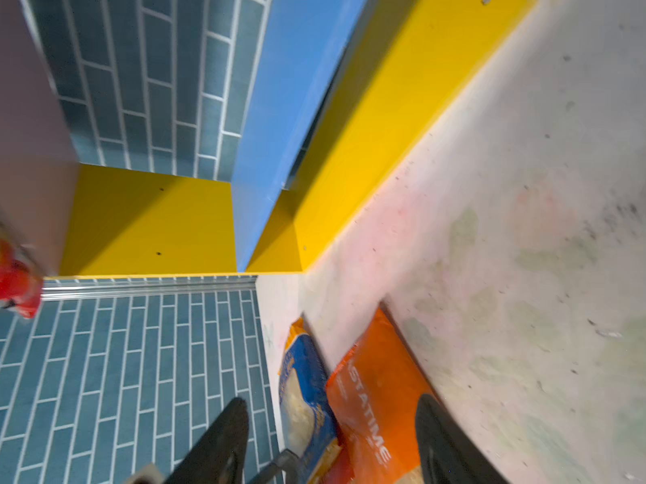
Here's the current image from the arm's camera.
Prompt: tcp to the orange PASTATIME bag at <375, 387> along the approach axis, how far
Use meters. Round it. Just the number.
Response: 0.15

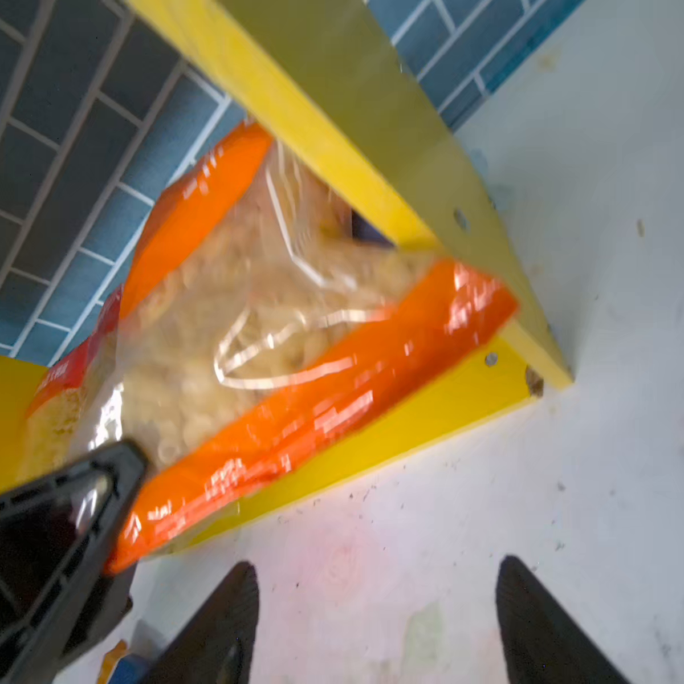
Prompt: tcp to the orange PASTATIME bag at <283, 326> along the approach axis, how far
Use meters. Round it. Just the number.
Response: 0.07

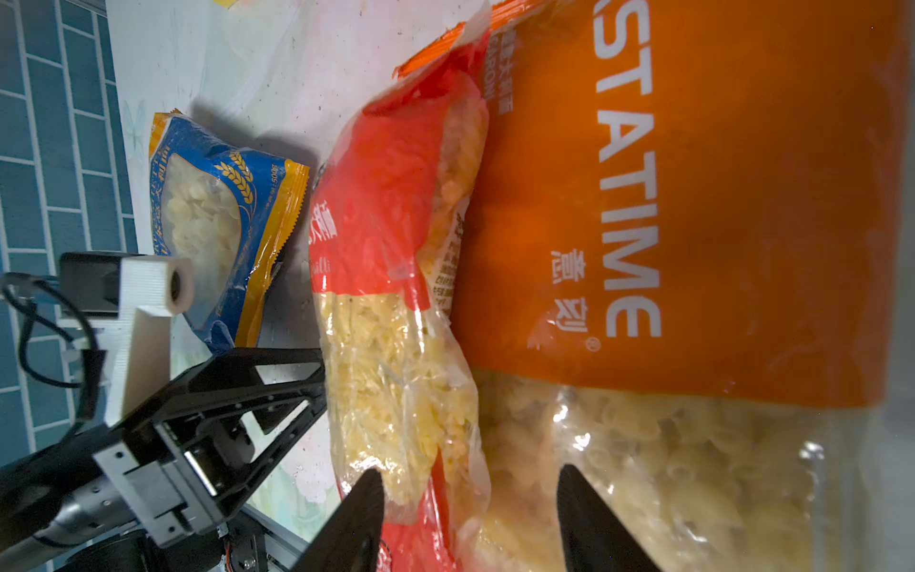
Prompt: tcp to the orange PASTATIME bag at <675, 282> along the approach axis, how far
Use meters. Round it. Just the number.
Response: 0.03

